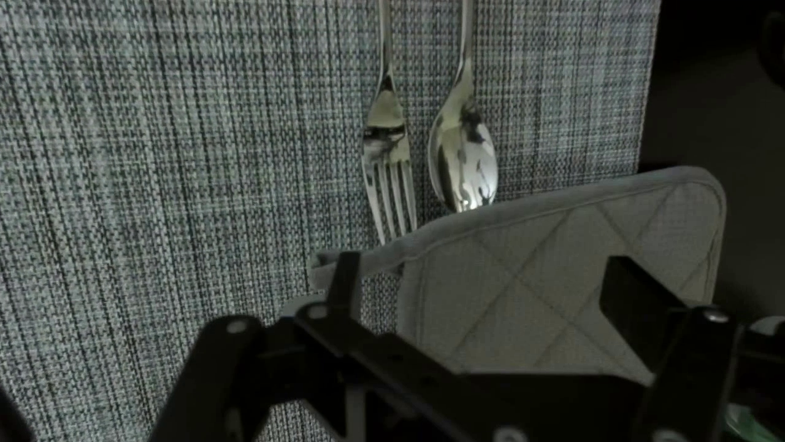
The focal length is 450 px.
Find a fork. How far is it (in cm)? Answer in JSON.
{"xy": [385, 139], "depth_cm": 19.4}
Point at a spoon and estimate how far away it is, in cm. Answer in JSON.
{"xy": [462, 155], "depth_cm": 19.6}
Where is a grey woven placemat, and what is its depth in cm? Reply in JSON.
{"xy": [184, 105], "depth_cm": 17.1}
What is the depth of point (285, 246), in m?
0.198
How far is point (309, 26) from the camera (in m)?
0.177
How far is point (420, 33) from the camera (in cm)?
19.0
